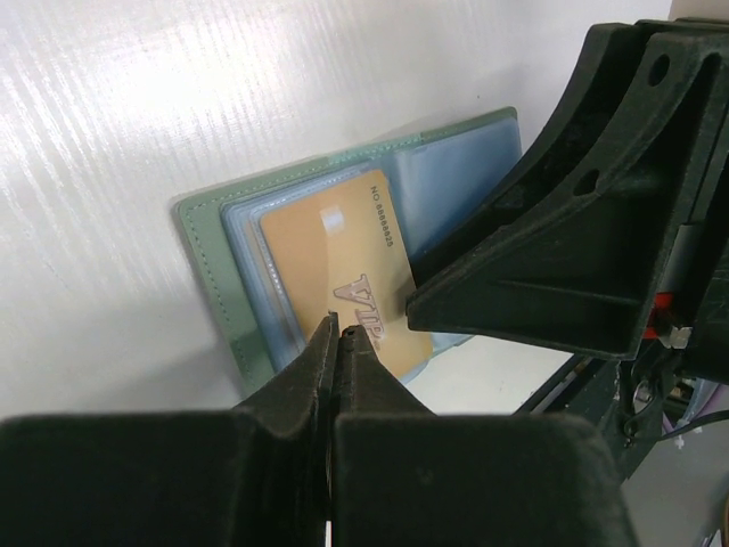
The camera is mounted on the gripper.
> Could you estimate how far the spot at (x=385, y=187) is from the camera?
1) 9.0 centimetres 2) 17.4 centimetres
2
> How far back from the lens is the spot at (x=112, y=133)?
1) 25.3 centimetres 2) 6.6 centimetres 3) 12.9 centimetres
3
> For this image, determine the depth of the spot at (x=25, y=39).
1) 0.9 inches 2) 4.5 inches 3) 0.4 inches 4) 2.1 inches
2
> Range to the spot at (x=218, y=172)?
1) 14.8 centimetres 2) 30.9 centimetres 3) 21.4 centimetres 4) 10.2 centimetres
1
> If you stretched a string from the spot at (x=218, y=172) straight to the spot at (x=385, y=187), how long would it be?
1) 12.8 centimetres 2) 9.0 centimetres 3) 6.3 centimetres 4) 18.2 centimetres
3
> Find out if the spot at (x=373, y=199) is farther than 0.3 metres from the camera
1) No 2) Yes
1
